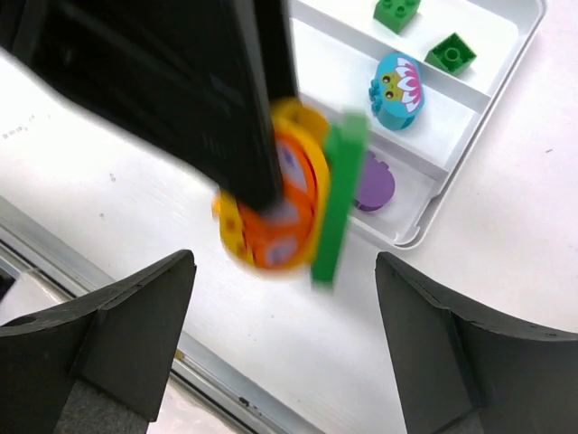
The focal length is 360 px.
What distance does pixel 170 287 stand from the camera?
0.405 feet

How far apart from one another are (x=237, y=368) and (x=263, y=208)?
0.26 meters

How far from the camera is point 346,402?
0.33m

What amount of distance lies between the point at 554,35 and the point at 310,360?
0.40 m

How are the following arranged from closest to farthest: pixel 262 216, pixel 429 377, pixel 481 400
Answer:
1. pixel 481 400
2. pixel 429 377
3. pixel 262 216

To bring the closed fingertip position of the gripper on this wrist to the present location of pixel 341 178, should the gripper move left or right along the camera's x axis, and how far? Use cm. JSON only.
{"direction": "right", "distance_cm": 2.1}

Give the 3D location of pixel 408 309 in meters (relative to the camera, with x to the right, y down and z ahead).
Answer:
(0.033, 0.028, 0.105)

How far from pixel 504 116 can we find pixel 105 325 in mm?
386

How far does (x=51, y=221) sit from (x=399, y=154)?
36.2 centimetres

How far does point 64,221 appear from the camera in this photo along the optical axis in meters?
0.37

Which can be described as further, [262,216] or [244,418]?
[244,418]

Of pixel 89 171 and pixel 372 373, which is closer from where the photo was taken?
pixel 372 373

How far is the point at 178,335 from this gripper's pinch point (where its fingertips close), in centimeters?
5.0

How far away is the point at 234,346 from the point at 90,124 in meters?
0.28

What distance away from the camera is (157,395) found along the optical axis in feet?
0.37

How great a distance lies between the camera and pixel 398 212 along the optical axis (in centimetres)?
34.0

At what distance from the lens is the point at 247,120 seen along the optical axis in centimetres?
10.4

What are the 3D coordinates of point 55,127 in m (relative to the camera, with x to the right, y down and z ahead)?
(-0.262, -0.095, 0.380)

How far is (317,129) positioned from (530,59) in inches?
13.40

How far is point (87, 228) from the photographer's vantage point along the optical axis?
36.3 cm

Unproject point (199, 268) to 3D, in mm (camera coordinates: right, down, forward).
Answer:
(-97, 54, 350)

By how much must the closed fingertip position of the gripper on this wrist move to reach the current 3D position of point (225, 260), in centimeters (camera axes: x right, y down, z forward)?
(-6.5, 2.7, 20.0)

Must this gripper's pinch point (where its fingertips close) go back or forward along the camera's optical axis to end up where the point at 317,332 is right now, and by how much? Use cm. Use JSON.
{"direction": "forward", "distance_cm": 18.5}

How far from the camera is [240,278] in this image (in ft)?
1.13

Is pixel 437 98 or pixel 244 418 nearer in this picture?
pixel 244 418

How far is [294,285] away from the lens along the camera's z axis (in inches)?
13.45

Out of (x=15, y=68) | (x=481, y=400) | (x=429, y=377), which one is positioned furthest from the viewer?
(x=15, y=68)
